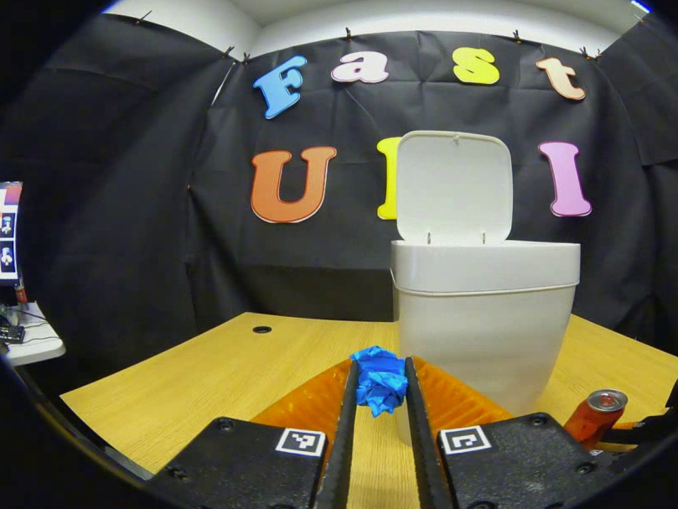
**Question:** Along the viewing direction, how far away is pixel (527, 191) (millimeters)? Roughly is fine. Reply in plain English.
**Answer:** The camera is 656 millimetres from pixel (527, 191).

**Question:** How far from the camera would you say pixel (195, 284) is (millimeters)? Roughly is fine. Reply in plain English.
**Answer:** 877 millimetres, roughly.

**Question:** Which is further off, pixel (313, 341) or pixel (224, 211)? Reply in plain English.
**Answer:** Pixel (224, 211), by depth.

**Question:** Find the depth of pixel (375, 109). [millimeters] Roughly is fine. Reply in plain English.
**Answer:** 785 millimetres.

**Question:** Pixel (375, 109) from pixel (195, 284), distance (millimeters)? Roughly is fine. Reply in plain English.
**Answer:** Looks like 937 millimetres.

